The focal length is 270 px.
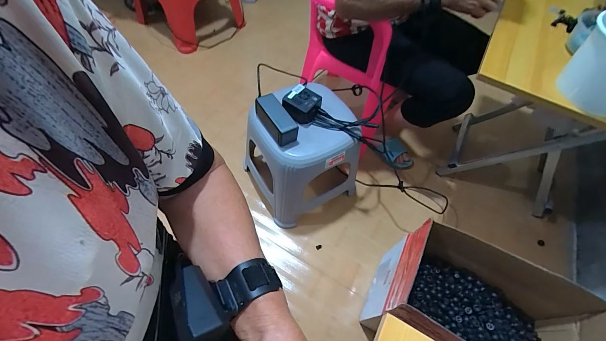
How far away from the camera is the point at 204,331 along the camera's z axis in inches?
8.16

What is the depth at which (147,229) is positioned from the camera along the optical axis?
0.747 ft

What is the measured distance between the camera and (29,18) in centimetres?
12.8

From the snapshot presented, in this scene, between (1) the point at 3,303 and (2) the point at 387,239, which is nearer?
(1) the point at 3,303

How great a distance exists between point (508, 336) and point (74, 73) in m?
0.849

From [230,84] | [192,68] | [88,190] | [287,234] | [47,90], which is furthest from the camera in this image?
[192,68]

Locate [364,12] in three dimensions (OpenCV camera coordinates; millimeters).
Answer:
(138, -356, 615)

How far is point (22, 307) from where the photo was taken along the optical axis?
0.153 meters

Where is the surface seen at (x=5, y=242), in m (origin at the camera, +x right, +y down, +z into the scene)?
(-0.152, 0.037, 0.139)

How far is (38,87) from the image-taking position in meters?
0.139

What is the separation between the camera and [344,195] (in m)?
0.918

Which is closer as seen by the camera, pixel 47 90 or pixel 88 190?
pixel 47 90

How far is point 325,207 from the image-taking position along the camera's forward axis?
885mm

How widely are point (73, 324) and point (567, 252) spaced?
3.955ft

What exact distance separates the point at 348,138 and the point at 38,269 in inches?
23.55

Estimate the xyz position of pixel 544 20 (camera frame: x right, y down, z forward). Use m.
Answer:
(0.572, -0.355, 0.647)

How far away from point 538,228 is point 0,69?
1.242 metres

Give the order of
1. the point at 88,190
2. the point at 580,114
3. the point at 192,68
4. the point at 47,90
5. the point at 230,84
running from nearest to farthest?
the point at 47,90 < the point at 88,190 < the point at 580,114 < the point at 230,84 < the point at 192,68

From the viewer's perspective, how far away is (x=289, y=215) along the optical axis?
0.832 metres

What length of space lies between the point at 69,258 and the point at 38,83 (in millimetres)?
100

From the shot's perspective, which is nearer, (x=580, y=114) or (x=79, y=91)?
(x=79, y=91)

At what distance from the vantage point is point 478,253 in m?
0.604

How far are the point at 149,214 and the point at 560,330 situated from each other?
0.850 m
